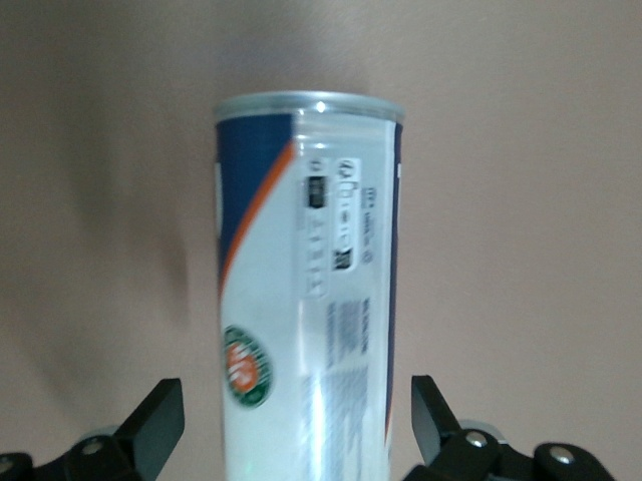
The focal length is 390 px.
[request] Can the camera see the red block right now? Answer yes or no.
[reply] no
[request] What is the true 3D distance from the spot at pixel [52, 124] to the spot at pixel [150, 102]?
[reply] 4.6 cm
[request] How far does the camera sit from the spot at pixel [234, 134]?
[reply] 12.7 cm
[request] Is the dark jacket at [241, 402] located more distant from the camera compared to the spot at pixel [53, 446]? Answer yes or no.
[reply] not in view
